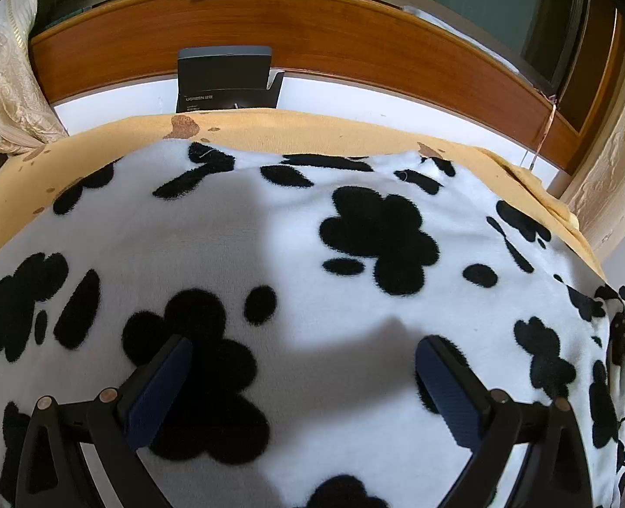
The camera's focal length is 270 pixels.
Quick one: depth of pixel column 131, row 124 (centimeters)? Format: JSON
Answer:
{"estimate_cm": 22.5}
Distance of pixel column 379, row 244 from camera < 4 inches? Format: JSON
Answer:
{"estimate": false}
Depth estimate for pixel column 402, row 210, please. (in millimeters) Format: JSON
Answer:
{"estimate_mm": 170}
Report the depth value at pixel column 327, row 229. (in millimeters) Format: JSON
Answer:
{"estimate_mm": 144}
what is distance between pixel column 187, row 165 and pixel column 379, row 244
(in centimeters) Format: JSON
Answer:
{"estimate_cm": 13.1}
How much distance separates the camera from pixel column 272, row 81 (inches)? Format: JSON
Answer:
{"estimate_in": 10.0}
